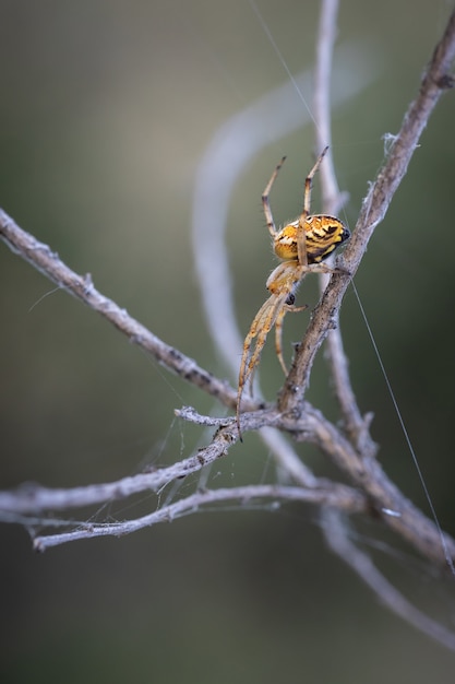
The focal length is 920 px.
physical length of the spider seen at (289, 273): 1.2 inches
